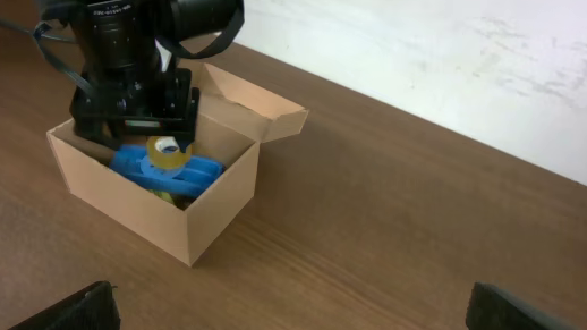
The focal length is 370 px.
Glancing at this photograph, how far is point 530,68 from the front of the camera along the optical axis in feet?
1.884

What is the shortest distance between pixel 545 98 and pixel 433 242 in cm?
31.9

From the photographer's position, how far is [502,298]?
81mm

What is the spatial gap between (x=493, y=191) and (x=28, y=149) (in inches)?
27.70

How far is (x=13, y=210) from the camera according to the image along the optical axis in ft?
1.442

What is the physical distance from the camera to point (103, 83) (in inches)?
12.22

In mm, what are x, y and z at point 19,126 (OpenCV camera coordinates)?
(-402, -57, 537)

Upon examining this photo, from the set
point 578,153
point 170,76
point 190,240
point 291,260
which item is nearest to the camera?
point 170,76

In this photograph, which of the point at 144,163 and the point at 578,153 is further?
the point at 578,153

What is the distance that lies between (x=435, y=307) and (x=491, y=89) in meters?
0.391

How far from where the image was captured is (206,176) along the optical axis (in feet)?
1.553

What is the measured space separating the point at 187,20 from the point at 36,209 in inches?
12.90

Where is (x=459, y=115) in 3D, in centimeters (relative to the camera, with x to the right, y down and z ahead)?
(30.7, -9.2, 67.4)

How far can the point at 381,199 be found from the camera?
1.787 feet

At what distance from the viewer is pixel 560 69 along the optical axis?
557mm

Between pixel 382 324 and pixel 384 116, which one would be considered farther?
pixel 384 116

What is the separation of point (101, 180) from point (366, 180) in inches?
14.30

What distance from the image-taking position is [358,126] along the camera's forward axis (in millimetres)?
663

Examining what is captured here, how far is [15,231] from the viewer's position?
420mm

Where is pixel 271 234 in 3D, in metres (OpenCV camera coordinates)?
(-0.028, 0.088, 0.471)

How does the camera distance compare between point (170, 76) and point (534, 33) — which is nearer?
point (170, 76)

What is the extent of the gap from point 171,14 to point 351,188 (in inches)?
14.16

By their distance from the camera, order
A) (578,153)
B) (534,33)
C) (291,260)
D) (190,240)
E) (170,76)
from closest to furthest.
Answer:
(170,76), (190,240), (291,260), (534,33), (578,153)
